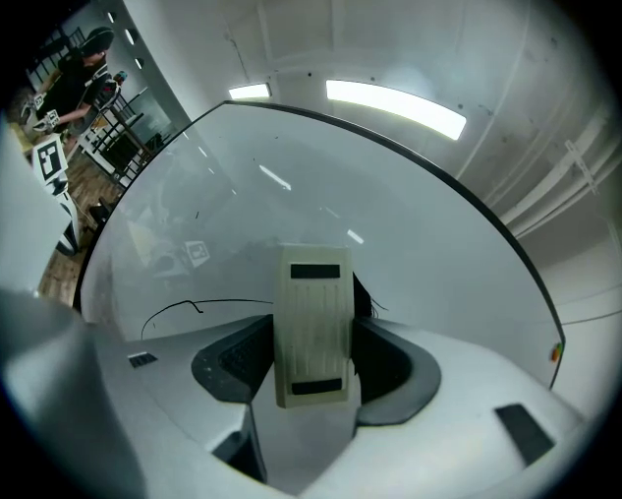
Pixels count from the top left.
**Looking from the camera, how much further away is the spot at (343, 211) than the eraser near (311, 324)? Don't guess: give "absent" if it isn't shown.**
6.8 cm

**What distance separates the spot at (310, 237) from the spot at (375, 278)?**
7.5 cm

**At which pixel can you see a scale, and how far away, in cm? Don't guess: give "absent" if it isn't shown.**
absent

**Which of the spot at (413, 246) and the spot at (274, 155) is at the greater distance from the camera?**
the spot at (274, 155)

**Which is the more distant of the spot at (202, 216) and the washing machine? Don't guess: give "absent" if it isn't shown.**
absent

